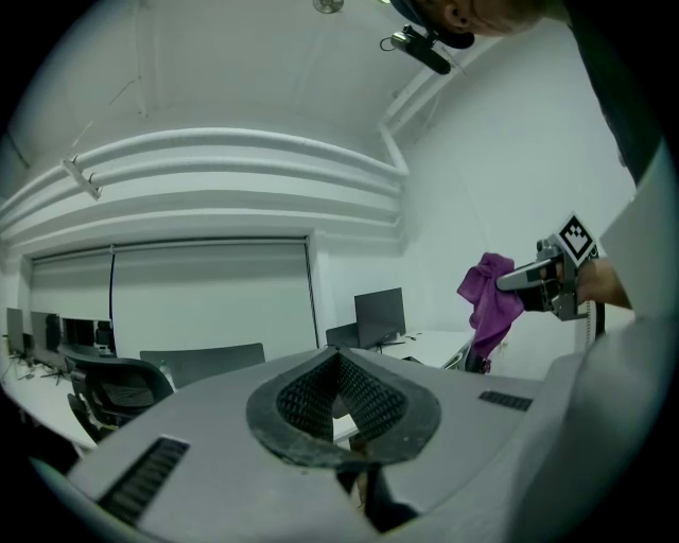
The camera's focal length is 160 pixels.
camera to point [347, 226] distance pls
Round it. approx. 5 ft
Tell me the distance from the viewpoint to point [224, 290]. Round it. approx. 3 ft
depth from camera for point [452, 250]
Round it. approx. 4 ft
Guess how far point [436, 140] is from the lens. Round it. approx. 4 ft
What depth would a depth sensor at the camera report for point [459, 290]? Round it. approx. 1 ft
